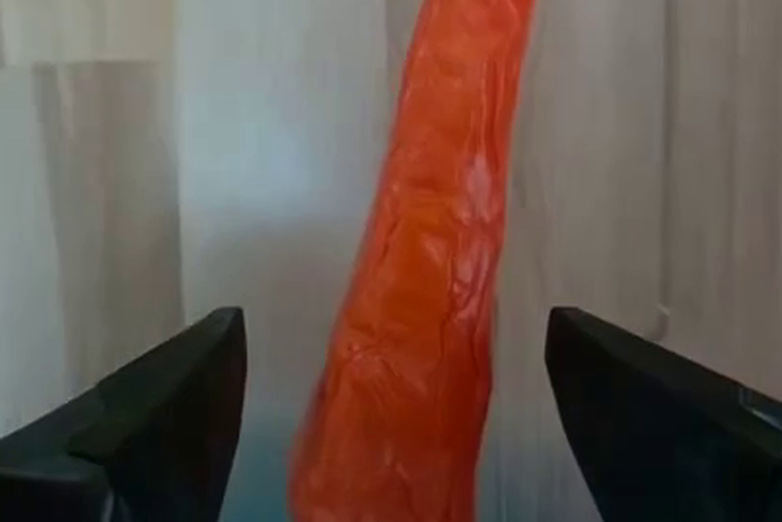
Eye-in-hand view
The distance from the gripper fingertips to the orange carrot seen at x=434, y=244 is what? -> 23 millimeters
